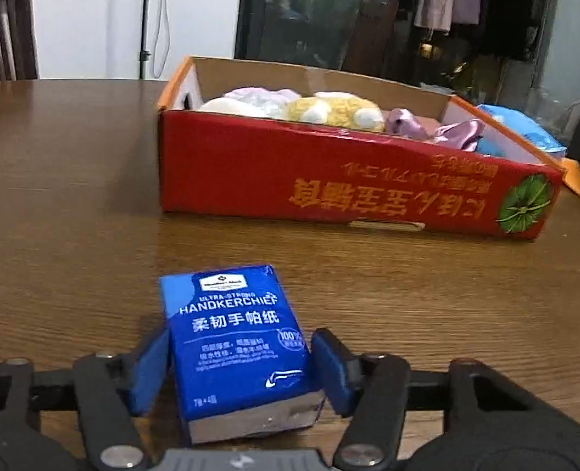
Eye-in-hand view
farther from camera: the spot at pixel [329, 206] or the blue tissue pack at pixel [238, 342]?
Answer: The spot at pixel [329, 206]
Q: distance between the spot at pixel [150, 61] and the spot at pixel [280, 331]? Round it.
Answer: 70 inches
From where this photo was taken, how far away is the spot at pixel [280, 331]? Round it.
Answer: 6 inches
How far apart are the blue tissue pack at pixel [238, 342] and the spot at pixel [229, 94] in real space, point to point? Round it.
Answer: 12 inches
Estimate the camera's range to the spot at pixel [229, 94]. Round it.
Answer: 15 inches
